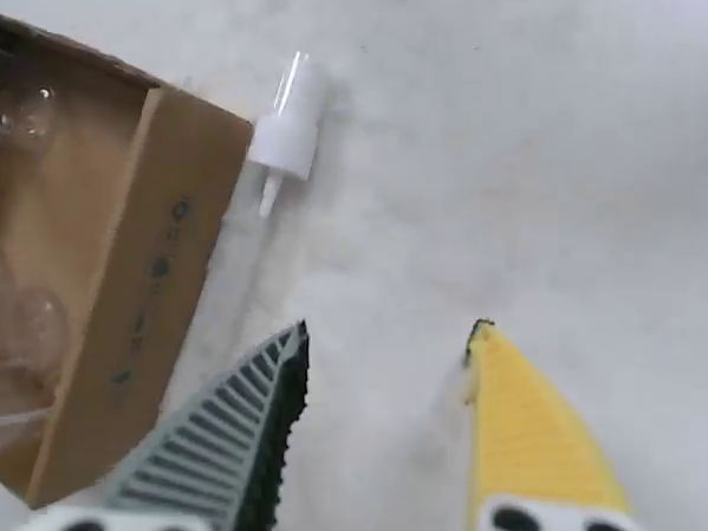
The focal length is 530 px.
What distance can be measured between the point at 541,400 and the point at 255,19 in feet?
0.654

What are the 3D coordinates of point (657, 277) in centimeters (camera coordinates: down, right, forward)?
(0.4, 9.3, 16.4)

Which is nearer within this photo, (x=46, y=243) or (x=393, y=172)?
(x=393, y=172)

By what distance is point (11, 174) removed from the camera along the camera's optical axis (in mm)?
285

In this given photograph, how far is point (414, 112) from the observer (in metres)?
0.202

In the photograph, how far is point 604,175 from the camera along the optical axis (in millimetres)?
170

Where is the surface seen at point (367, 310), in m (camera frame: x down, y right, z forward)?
(0.018, 0.005, 0.210)

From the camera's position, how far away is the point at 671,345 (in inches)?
6.40

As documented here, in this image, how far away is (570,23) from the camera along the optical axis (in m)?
0.175

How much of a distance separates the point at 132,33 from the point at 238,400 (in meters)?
0.231

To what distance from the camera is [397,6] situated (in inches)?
7.94

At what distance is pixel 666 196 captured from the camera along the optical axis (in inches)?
6.40

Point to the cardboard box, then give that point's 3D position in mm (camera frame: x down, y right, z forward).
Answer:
(150, 272), at (3, -76, 199)

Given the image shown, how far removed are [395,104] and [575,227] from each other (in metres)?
0.081

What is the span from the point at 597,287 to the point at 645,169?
3.9 cm

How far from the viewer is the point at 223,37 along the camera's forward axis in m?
0.238

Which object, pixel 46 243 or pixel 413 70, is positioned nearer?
pixel 413 70

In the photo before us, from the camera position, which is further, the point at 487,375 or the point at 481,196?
the point at 481,196
